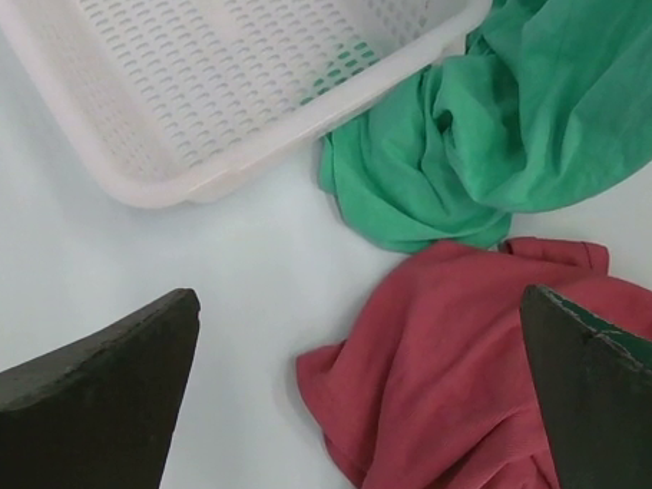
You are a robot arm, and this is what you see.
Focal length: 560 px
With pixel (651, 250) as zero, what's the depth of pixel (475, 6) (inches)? -2.4 inches
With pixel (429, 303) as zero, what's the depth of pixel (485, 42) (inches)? 2.7 inches
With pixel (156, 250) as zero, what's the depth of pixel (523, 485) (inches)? -3.5 inches
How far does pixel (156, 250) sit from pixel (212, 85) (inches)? 5.3 inches
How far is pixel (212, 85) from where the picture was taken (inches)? 17.1 inches
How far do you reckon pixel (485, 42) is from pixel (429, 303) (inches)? 8.3 inches
